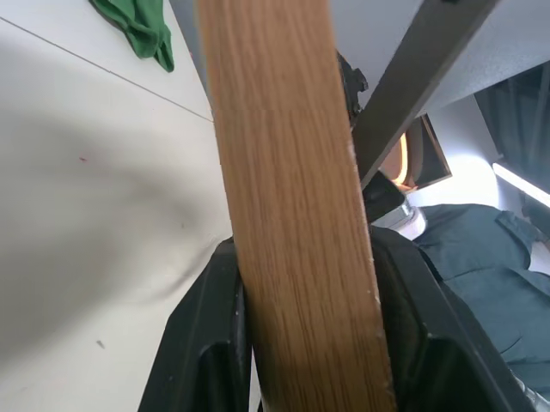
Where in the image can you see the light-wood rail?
column 292, row 206
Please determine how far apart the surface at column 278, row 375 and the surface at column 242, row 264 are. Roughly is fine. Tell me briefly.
That's roughly 1 in.
